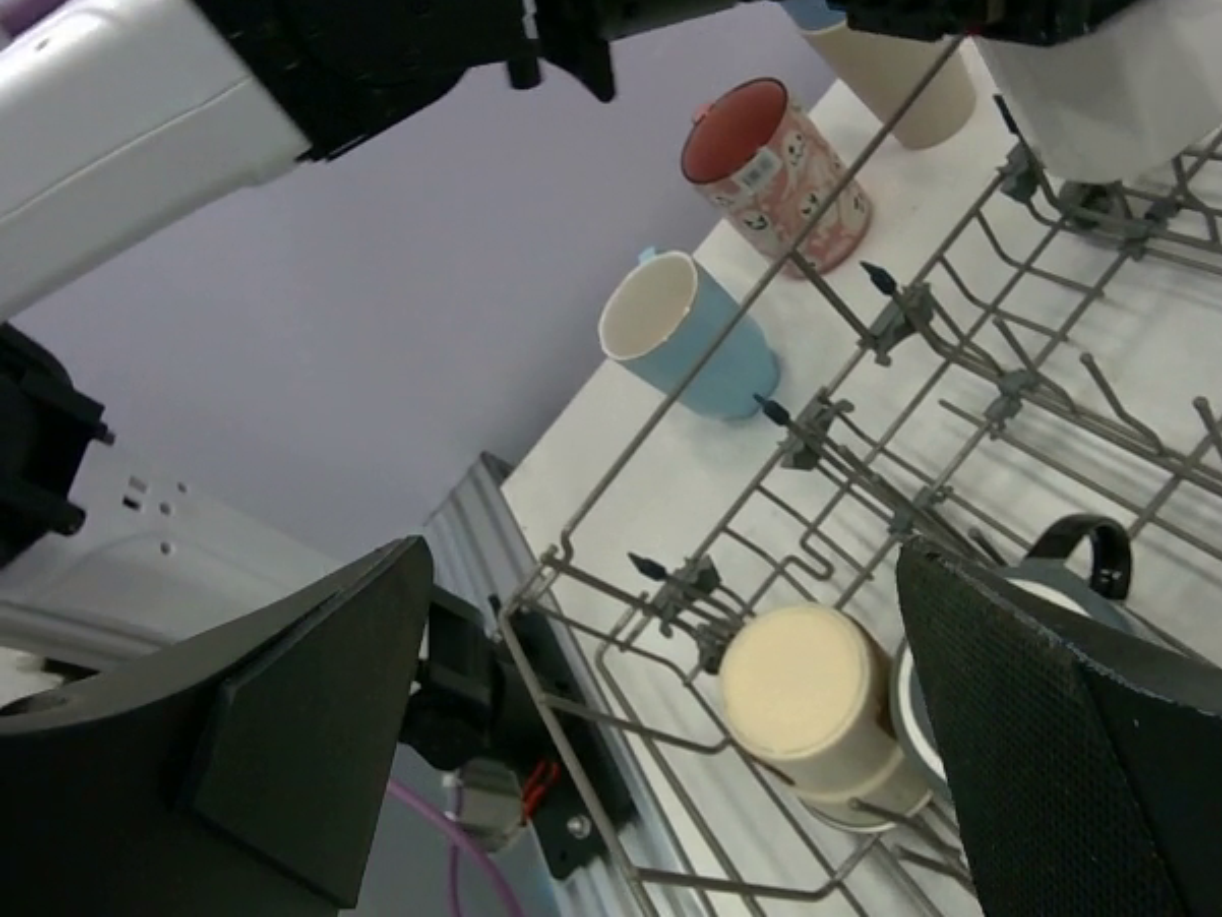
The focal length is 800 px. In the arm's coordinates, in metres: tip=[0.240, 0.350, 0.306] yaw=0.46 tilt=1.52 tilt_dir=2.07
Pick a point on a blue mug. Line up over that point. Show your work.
Blue mug: pixel (682, 338)
Spot straight below the gripper: (1102, 803)
Offset right in the picture ≈ -0.135 m
Offset up in the picture ≈ 0.264 m
Picture right, in the arm's axes = (cos(yaw), sin(yaw)) = (cos(0.46), sin(0.46)) = (0.896, 0.444)
Picture up, in the arm's axes = (-sin(yaw), cos(yaw)) = (-0.444, 0.896)
Move = offset right × picture right + offset up × picture up = -0.135 × (0.896, 0.444) + 0.264 × (-0.444, 0.896) = (-0.238, 0.177) m
New position = tip + move = (0.240, 0.350) + (-0.238, 0.177) = (0.002, 0.527) m
Distance to move = √((-0.238)² + 0.177²) = 0.297 m
Lined up before the move (within 0.02 m)? 0.297 ≥ 0.02, so no
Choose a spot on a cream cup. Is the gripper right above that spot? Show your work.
Cream cup: pixel (814, 702)
Spot straight below the gripper: (1102, 803)
Offset right in the picture ≈ -0.060 m
Offset up in the picture ≈ 0.023 m
Picture right, in the arm's axes = (cos(yaw), sin(yaw)) = (cos(0.46), sin(0.46)) = (0.896, 0.444)
Picture up, in the arm's axes = (-sin(yaw), cos(yaw)) = (-0.444, 0.896)
Move = offset right × picture right + offset up × picture up = -0.060 × (0.896, 0.444) + 0.023 × (-0.444, 0.896) = (-0.064, -0.006) m
New position = tip + move = (0.240, 0.350) + (-0.064, -0.006) = (0.176, 0.344) m
Distance to move = √((-0.064)² + (-0.006)²) = 0.064 m
Lined up (within 0.02 m)? 0.064 ≥ 0.02, so no
